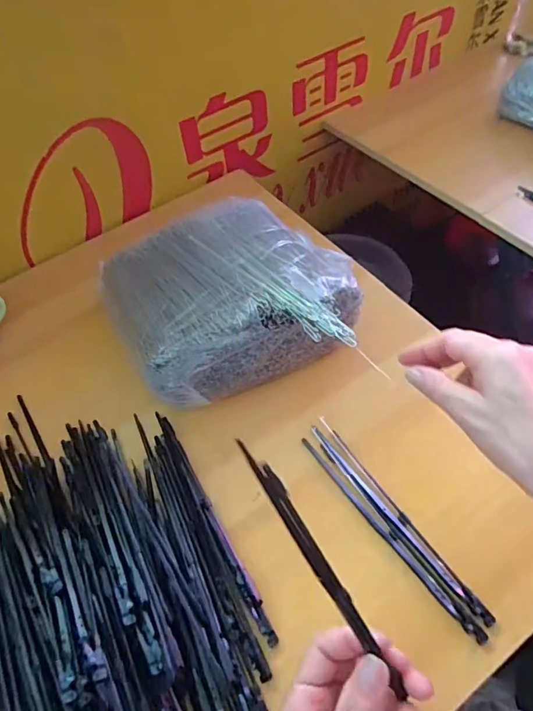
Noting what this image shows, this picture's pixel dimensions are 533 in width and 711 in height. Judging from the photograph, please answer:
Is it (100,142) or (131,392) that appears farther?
(100,142)

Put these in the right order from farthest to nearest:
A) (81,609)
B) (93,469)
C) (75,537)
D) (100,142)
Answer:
(100,142) > (93,469) > (75,537) > (81,609)

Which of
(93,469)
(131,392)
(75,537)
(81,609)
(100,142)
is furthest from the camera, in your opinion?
(100,142)

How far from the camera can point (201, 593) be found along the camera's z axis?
32.7 centimetres

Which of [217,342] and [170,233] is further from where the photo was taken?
[170,233]

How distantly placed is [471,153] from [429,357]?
1.580ft

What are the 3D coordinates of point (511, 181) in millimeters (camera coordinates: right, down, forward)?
(313, -221, 581)

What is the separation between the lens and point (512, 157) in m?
0.619

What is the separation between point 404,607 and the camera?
33.5 centimetres

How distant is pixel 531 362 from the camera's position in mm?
273

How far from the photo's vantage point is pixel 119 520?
0.359 meters

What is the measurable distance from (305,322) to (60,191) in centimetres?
35.0

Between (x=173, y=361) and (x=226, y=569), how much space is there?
17.1 centimetres

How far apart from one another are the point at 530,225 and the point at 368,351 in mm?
272

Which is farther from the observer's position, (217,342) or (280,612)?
(217,342)

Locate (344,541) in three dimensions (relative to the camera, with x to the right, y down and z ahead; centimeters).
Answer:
(6.2, 14.9, 36.5)

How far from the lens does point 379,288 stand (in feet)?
1.573

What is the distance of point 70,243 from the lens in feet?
1.911

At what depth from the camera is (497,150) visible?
25.30 inches

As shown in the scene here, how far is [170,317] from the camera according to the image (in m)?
0.416

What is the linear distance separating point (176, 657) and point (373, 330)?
0.312 metres

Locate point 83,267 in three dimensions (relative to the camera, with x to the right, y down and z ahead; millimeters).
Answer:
(-236, -113, 587)
